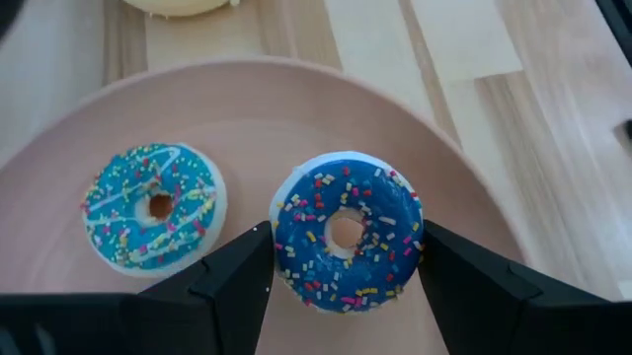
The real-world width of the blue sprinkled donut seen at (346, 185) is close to 4.0 cm.
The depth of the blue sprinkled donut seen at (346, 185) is 8.6 cm.
